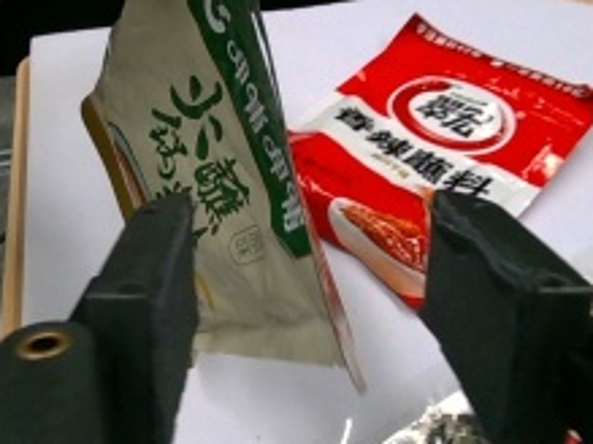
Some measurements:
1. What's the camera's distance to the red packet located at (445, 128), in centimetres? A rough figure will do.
around 39 centimetres
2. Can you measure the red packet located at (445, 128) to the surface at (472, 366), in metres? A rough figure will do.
around 0.33 metres
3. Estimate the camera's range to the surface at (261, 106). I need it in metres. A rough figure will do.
around 0.14 metres
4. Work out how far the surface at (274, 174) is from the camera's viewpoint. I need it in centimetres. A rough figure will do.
around 15 centimetres
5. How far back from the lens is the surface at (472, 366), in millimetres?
around 86 millimetres
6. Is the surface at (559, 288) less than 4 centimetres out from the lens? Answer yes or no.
no
